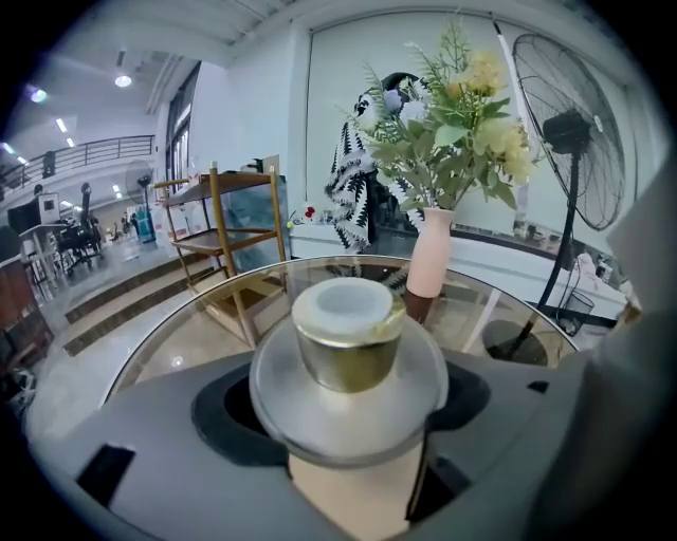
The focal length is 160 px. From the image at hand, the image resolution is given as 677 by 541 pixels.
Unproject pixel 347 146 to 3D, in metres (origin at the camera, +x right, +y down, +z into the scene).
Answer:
(0.022, -0.475, 0.522)

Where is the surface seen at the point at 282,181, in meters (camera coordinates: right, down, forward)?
(-0.462, -0.701, 1.121)

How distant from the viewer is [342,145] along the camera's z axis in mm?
567

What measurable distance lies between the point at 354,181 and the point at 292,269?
1.417ft

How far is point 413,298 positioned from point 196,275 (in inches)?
59.62

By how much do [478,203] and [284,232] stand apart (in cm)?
149.7

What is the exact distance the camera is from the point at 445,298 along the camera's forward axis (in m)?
0.218

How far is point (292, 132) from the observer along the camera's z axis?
103.8cm

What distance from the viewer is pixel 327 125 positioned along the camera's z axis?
41.69 inches

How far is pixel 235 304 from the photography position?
211 mm

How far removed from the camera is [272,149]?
1.110m

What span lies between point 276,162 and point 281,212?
44.8 cm

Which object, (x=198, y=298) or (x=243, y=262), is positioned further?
(x=243, y=262)

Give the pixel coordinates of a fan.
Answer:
(570,126)

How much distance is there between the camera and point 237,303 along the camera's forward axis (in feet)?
0.701

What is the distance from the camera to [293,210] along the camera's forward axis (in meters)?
1.282

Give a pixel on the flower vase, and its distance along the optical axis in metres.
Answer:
(427, 254), 0.210 metres

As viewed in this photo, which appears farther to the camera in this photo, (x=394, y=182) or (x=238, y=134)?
(x=238, y=134)
